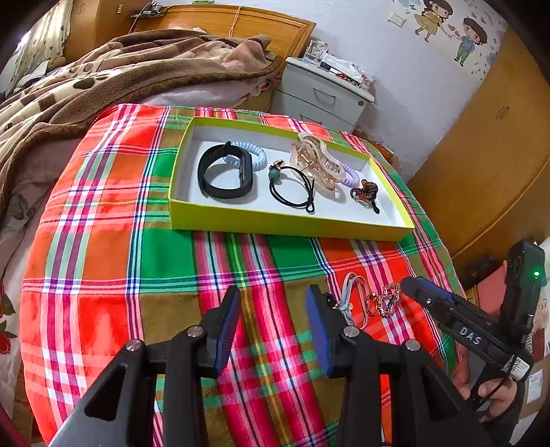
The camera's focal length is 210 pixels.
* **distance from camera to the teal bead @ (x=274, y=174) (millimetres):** 223
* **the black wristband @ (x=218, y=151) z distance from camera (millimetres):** 200
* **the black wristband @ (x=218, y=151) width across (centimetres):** 5
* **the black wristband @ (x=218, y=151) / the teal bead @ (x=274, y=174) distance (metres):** 0.06
